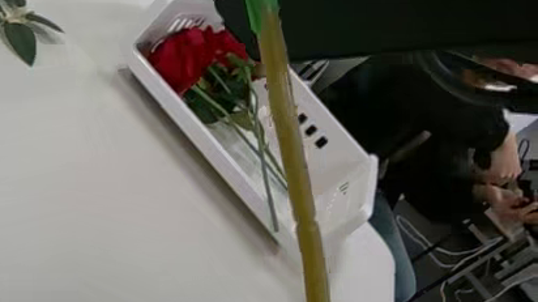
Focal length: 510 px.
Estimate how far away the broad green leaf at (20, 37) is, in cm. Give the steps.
Actual size: about 4.5 cm
Edges: (9, 23), (35, 56)
Apparent size = sqrt((35 - 9)^2 + (56 - 23)^2) = 42 px
Distance = focal length * actual size / apparent size = 510 * 4.5 / 42 = 54.6 cm
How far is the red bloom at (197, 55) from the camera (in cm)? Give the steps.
Actual size: about 6.2 cm
Edges: (183, 30), (205, 70)
Apparent size = sqrt((205 - 183)^2 + (70 - 30)^2) = 46 px
Distance = focal length * actual size / apparent size = 510 * 6.2 / 46 = 68.7 cm
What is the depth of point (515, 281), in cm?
403.6
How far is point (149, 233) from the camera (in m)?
0.480
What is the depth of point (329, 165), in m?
0.830
